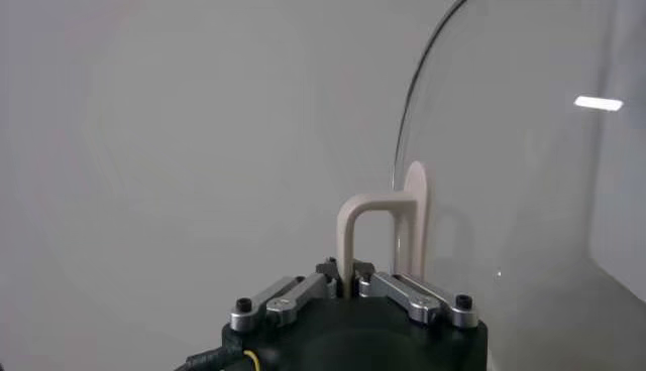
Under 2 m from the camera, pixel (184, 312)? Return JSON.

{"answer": true}

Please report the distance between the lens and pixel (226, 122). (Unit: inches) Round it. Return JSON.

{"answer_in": 24}

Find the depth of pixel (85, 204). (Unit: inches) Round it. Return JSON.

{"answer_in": 28}

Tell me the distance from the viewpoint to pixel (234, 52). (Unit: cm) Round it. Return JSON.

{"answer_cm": 57}

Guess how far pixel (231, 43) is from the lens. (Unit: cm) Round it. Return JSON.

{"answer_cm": 57}

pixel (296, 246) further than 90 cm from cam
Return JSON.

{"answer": false}

